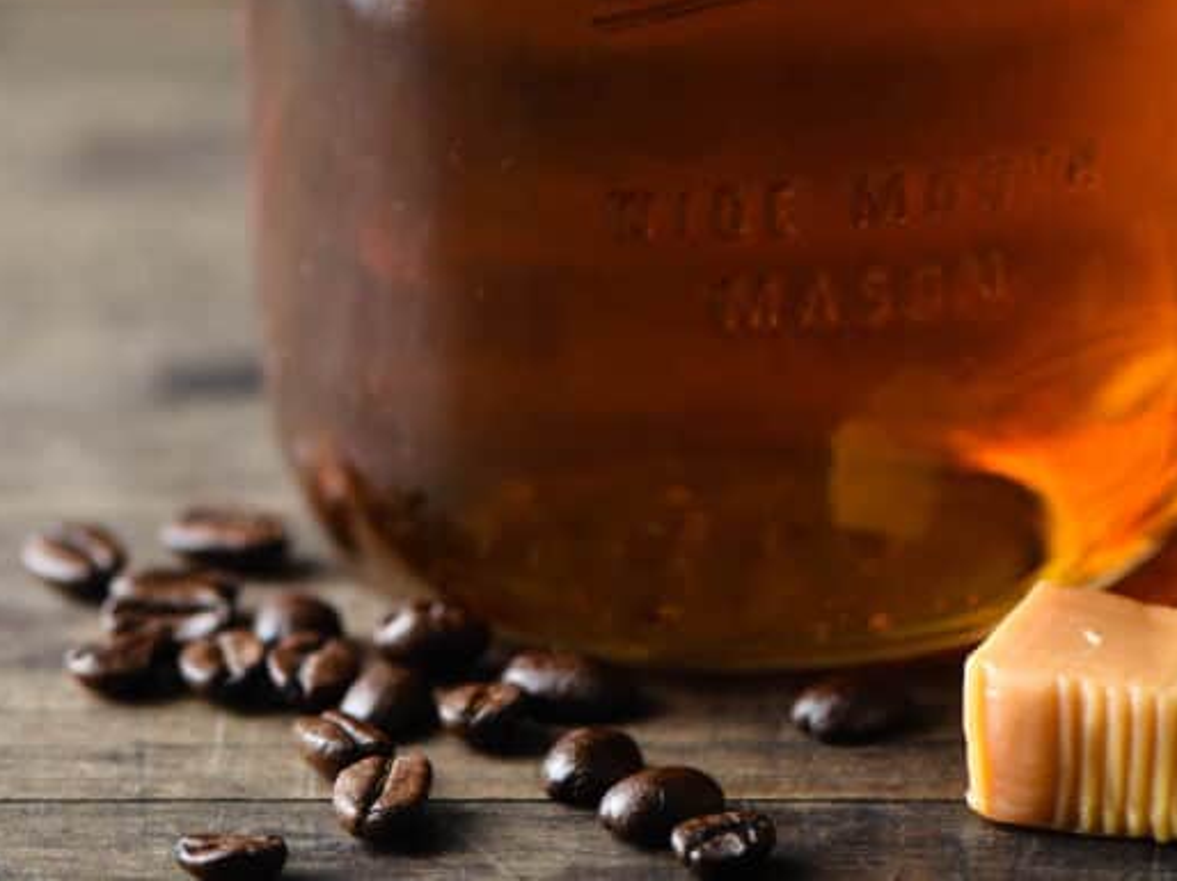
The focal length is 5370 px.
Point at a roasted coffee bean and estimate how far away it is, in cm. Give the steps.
Pixel: (573, 685)
Opposite edges: (504, 669), (637, 701)
Size in pixels = √((637 - 504)² + (701 - 669)²) = 137 px
True size ≈ 1.2 cm
Distance from the camera = focal length × true size / size in pixels = 5370 × 1.2 / 137 = 47.0 cm
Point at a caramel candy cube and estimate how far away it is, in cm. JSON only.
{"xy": [1107, 712], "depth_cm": 46.4}
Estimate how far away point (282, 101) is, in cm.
50.8
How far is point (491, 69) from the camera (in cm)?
48.2
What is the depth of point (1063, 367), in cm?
49.2
